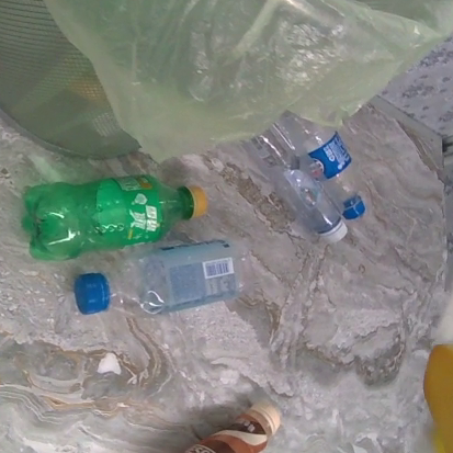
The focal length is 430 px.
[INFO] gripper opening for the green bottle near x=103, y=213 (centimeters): 5.7
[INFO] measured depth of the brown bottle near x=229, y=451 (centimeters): 37.8
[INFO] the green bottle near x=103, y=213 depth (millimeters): 335
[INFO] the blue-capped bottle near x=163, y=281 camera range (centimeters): 35.5
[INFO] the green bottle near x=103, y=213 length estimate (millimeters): 158
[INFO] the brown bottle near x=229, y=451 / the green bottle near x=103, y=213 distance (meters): 0.238
